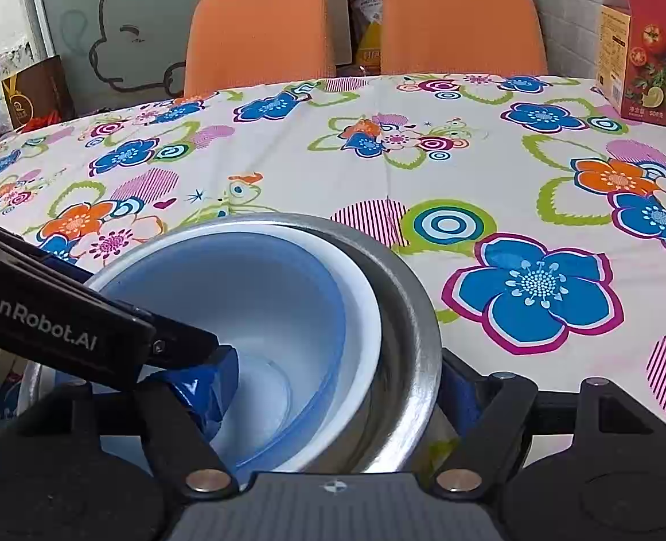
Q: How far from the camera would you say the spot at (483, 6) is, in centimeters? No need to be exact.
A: 77 centimeters
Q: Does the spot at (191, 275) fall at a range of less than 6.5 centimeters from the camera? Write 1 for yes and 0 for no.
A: 0
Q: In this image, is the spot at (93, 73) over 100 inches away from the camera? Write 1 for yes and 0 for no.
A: 0
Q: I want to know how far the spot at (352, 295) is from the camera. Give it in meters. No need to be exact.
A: 0.12 meters
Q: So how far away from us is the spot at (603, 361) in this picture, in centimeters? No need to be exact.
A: 16 centimeters
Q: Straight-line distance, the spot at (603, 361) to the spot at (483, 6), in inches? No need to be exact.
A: 36 inches
